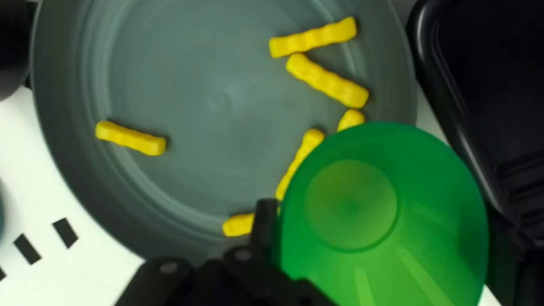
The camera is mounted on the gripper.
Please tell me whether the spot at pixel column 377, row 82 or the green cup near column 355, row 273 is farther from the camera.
spot at pixel column 377, row 82
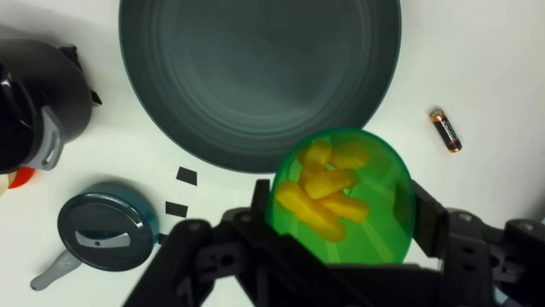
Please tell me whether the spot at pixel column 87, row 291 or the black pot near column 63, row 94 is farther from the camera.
spot at pixel column 87, row 291
